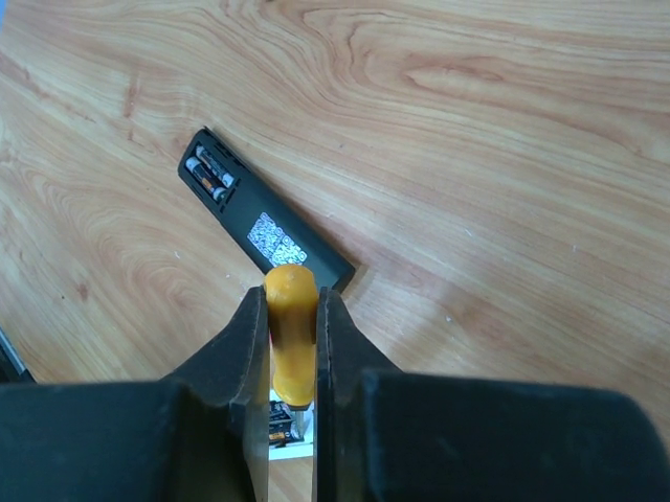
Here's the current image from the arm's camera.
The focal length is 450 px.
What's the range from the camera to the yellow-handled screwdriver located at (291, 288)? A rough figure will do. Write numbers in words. Twelve centimetres
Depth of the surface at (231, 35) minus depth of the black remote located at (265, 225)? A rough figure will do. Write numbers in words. Five centimetres
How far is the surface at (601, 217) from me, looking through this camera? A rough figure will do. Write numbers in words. Nineteen centimetres
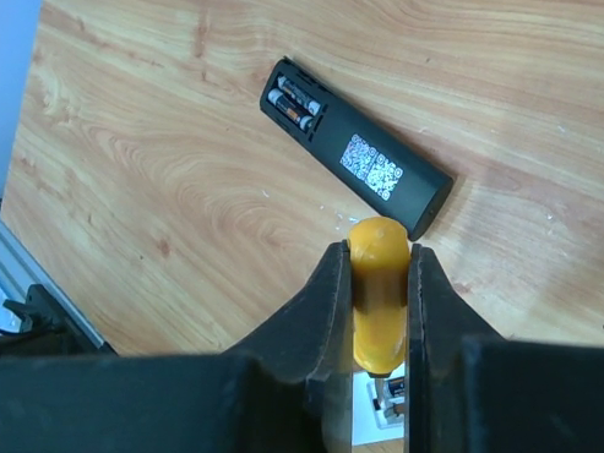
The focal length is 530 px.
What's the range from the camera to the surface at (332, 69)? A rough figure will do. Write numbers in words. Thirty-two centimetres
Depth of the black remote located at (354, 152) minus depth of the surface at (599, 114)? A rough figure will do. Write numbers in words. Eight centimetres
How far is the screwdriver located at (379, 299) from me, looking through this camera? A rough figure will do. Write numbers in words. Thirteen centimetres
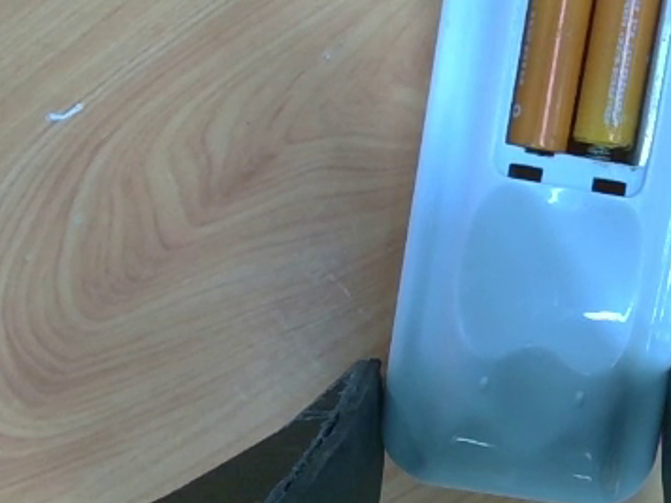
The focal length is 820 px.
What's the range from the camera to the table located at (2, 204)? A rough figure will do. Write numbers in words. Seventeen centimetres
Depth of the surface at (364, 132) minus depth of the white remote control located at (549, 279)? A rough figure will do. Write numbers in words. Two centimetres
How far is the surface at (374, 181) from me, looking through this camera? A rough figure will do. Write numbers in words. Fifteen centimetres
